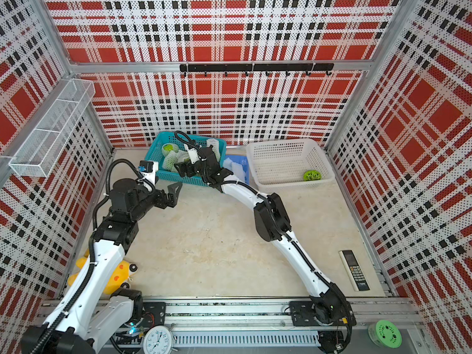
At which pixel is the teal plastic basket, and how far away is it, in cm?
(156, 140), 113.8 cm
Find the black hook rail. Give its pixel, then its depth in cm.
(187, 67), 89.5 cm
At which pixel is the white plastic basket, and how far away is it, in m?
(282, 164), 1.150 m
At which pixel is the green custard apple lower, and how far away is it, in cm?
(309, 175), 103.1 cm
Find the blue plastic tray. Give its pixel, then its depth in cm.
(240, 159), 113.5 cm
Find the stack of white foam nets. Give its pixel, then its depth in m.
(236, 168), 1.099 m
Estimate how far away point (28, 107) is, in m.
0.747
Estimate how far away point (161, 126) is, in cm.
118.4
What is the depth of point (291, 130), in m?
1.210
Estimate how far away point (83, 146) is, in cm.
105.1
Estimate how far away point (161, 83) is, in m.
0.991
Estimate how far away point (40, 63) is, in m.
0.781
